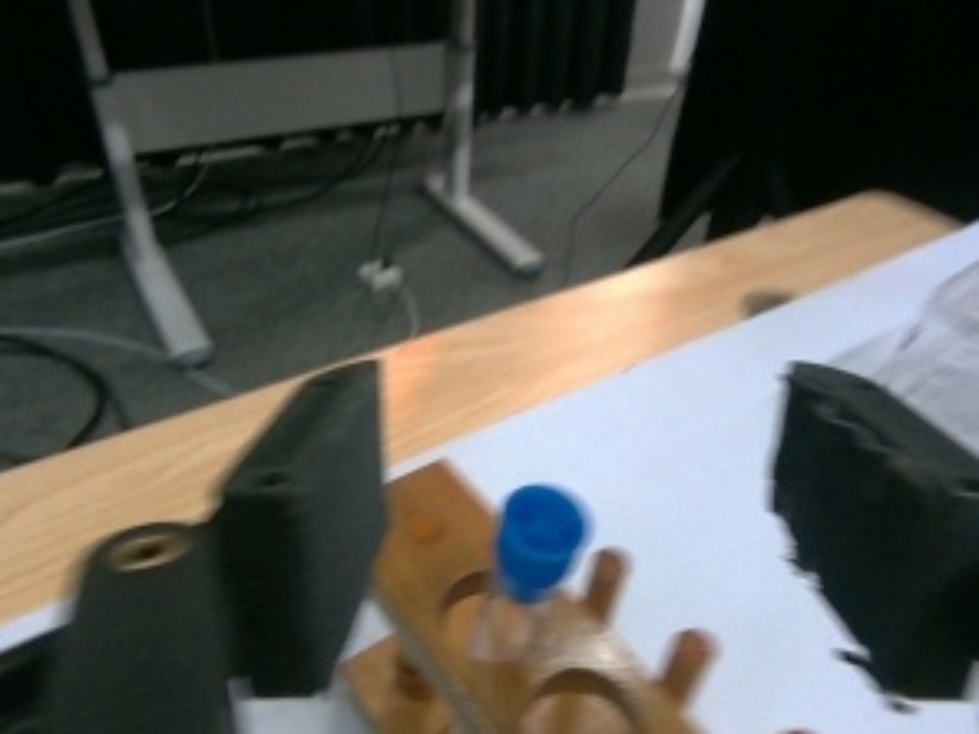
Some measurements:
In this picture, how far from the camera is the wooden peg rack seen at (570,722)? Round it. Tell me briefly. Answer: The wooden peg rack seen at (570,722) lies at roughly 14 cm from the camera.
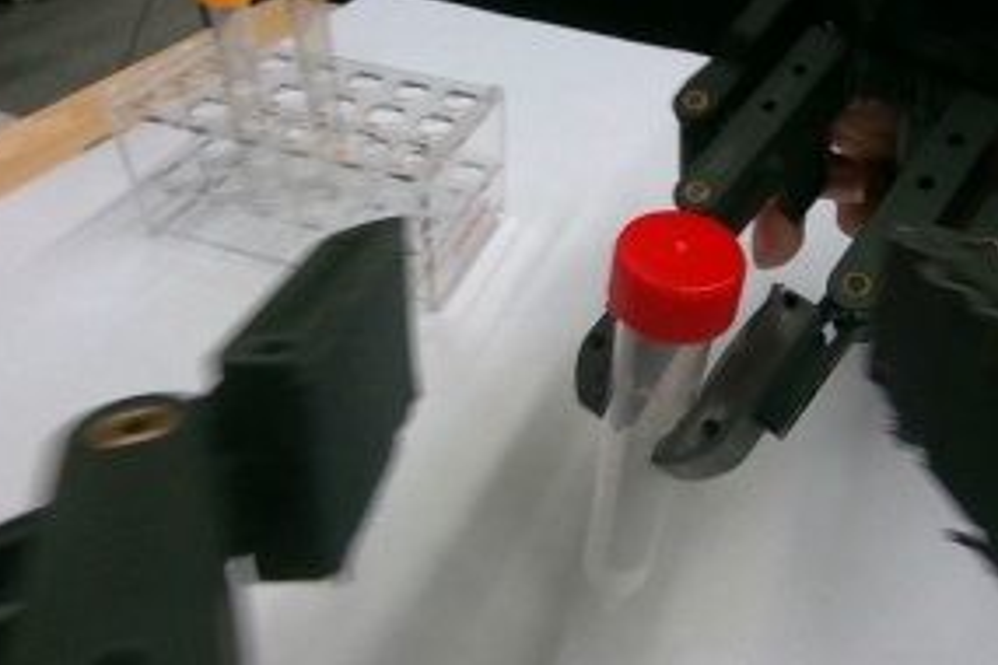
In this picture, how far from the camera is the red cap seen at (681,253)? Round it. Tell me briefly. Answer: The red cap seen at (681,253) lies at roughly 12 cm from the camera.
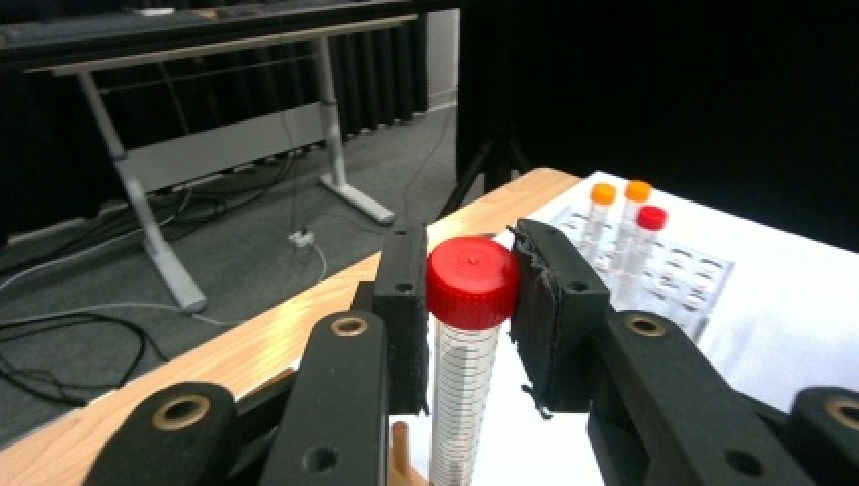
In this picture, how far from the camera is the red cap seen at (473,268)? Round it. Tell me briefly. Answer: The red cap seen at (473,268) lies at roughly 9 cm from the camera.
